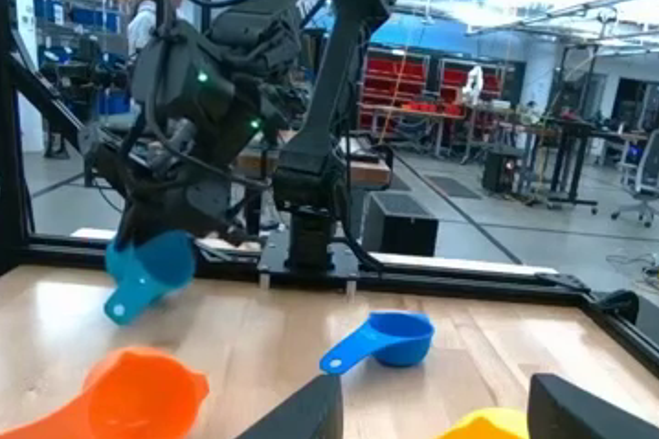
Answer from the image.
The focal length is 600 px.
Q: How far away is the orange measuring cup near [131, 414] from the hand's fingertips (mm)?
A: Estimated at 337 millimeters.
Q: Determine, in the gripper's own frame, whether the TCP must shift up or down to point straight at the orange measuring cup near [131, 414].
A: You'd move down.
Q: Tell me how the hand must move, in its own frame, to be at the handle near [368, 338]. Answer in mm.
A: Move 26 millimeters to the left, 160 millimeters down and 404 millimeters forward.
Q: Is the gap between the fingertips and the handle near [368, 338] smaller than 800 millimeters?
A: Yes.
